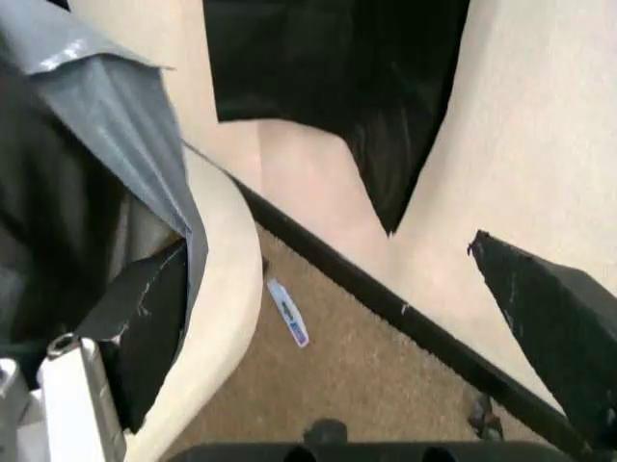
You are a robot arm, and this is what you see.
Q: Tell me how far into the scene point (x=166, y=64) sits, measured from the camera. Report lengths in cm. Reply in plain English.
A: It's roughly 55.5 centimeters from the lens.
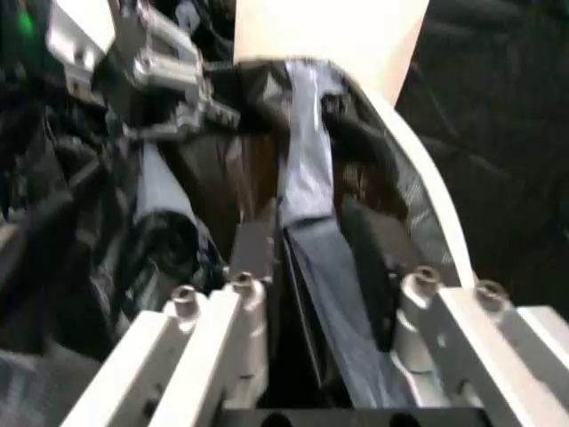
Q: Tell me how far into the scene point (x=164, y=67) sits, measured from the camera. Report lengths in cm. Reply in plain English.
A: It's roughly 17.3 centimeters from the lens.
